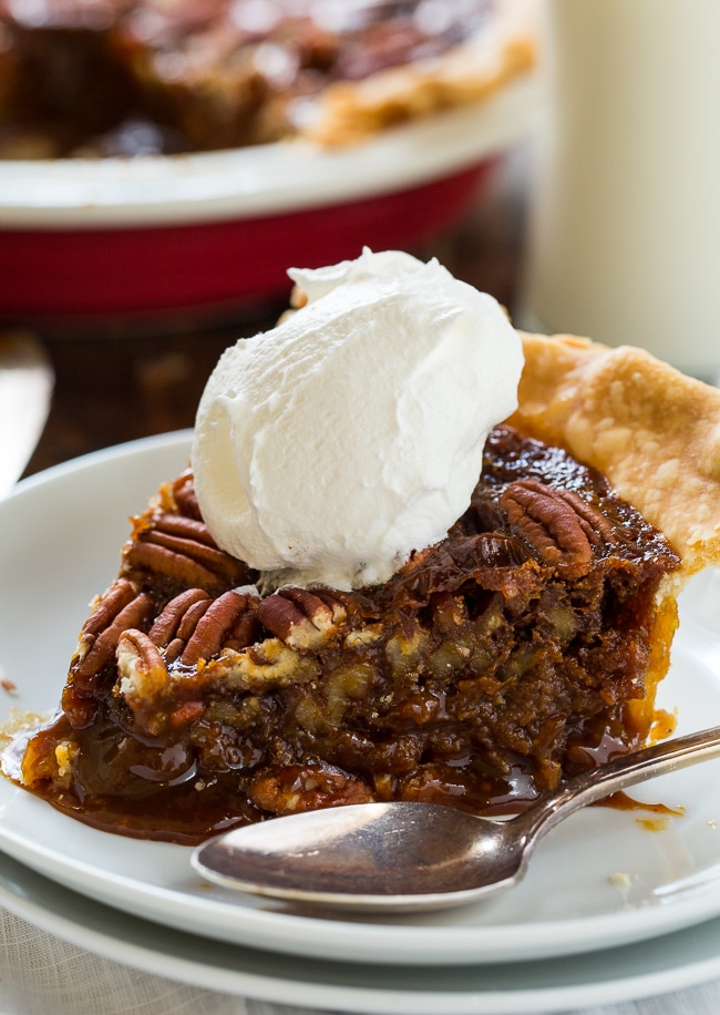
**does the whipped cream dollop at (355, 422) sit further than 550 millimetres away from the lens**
no

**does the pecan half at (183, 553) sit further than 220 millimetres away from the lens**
yes

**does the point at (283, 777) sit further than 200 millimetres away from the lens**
yes

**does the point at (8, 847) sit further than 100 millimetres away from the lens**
yes

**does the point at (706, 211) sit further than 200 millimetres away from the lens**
yes

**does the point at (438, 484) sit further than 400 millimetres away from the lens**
no

